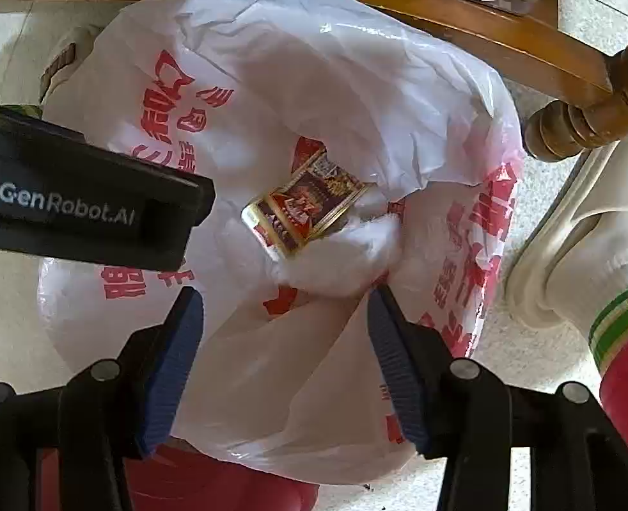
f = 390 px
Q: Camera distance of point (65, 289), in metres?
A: 0.198 metres
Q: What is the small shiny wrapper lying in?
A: The wrapper is lying in a white plastic bag with red printing.
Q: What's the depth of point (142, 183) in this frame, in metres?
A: 0.074 metres
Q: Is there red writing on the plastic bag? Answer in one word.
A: Yes
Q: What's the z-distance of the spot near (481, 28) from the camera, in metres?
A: 0.191 metres
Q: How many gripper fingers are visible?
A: There are two gripper fingers visible.
